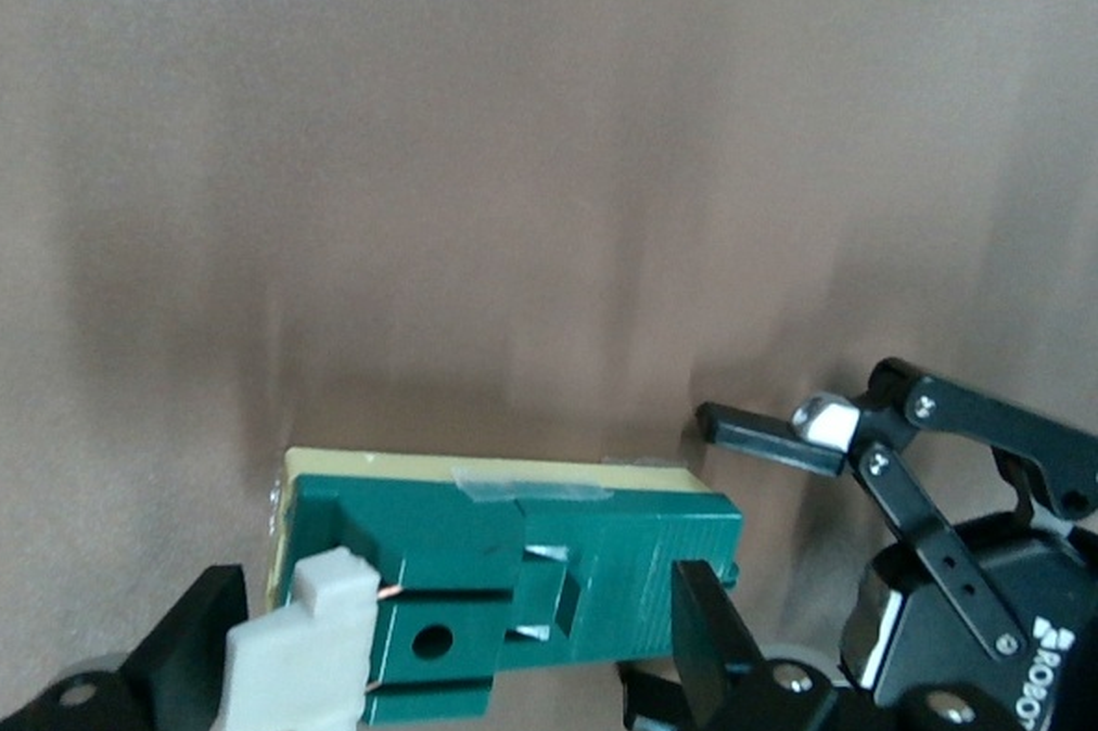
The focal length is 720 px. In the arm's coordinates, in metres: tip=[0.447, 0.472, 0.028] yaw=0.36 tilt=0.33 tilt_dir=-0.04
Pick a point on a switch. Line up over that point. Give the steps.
Switch: pixel (544, 579)
Where the gripper would land: (461, 574)
Offset right in the picture ≈ 0.022 m
Offset up in the picture ≈ -0.008 m
Picture right, in the arm's axes = (cos(yaw), sin(yaw)) = (cos(0.36), sin(0.36)) = (0.936, 0.352)
Picture up, in the arm's axes = (-sin(yaw), cos(yaw)) = (-0.352, 0.936)
Move = offset right × picture right + offset up × picture up = 0.022 × (0.936, 0.352) + (-0.008) × (-0.352, 0.936) = (0.023, 0.000) m
Target = tip + move = (0.447, 0.472) + (0.023, 0.000) = (0.470, 0.472) m
Length of the move = √(0.023² + 0.000²) = 0.023 m
Lined up before the move (within 0.02 m)? 0.023 ≥ 0.02, so no
